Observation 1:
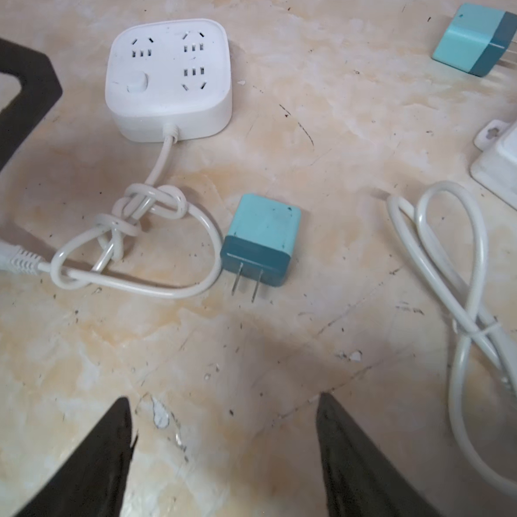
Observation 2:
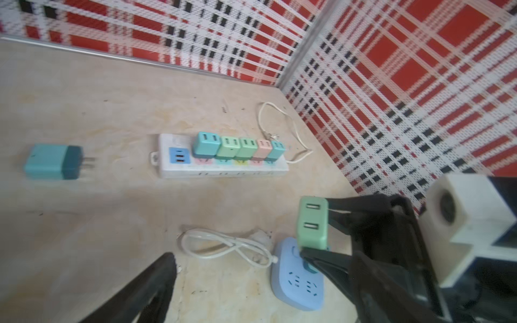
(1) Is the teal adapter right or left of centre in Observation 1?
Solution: right
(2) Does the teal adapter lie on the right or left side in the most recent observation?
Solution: left
